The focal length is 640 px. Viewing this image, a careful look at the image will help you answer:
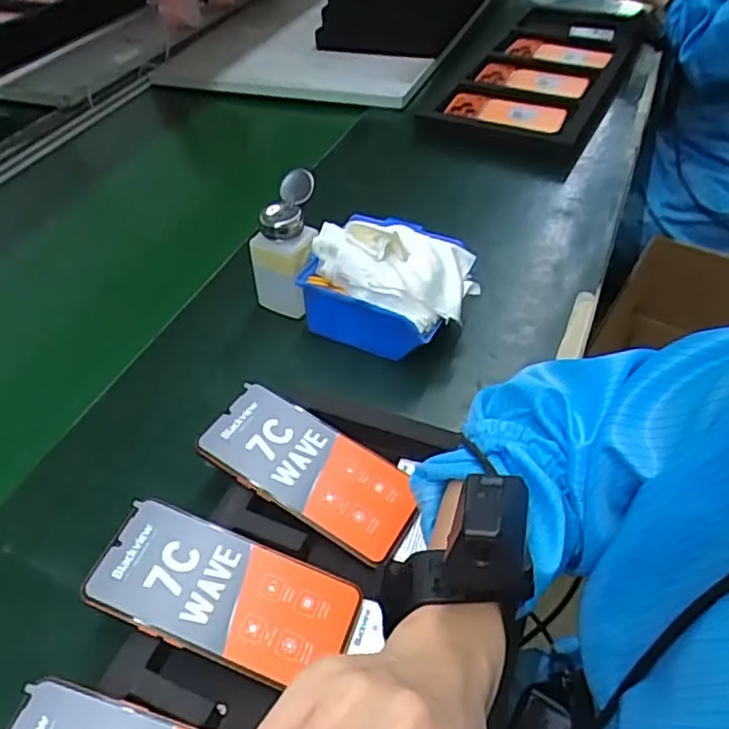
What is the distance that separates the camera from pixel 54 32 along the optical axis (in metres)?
1.087

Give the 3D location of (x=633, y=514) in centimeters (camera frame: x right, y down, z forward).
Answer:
(13.3, 7.4, 31.5)

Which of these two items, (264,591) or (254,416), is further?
(254,416)

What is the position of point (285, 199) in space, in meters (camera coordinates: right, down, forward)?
(-0.072, -0.151, 0.584)

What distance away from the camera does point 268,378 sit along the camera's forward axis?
56.7cm

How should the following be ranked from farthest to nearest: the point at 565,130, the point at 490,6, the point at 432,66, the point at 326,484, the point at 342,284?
the point at 490,6 > the point at 432,66 > the point at 565,130 > the point at 342,284 > the point at 326,484

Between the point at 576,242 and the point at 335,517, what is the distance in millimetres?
419

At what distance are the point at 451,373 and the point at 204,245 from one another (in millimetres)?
386

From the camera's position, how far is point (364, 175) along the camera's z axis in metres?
0.837

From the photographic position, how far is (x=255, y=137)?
1114 mm

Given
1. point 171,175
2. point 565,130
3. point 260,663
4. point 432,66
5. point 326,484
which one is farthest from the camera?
point 171,175

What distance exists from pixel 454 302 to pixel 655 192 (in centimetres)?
59.1

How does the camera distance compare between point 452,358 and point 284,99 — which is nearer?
point 452,358

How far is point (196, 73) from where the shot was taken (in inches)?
38.91

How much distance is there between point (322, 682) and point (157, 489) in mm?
311

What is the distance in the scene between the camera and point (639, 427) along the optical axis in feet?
1.075

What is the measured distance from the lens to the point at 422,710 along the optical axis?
8.13 inches

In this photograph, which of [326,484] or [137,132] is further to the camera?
[137,132]

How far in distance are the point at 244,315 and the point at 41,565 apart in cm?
28.0

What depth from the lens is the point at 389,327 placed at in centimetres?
55.5

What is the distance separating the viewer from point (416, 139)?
32.19 inches

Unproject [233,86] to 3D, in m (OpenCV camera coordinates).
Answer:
(-0.198, -0.421, 0.968)

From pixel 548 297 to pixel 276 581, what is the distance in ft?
1.257
